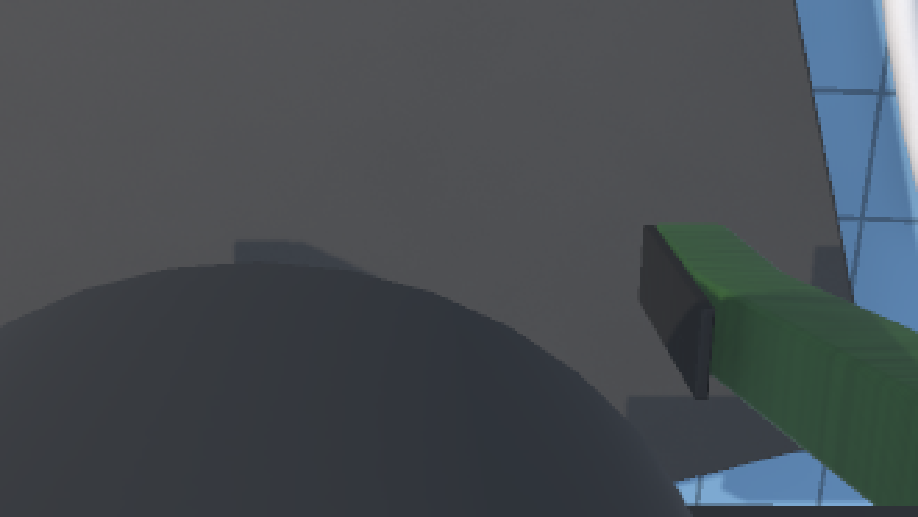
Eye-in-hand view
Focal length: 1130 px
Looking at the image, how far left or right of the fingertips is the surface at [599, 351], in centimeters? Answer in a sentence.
To be in line with the surface at [599, 351], the fingertips should slide 4.8 cm right.
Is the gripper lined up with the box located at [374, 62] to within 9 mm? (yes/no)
No.
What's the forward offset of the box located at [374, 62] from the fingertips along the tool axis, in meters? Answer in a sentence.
The fingertips would draw level with the box located at [374, 62] after a forward move of 0.043 m.
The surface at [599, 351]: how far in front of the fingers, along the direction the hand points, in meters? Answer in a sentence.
The gripper's remaining advance to be level with the surface at [599, 351] is 0.044 m.
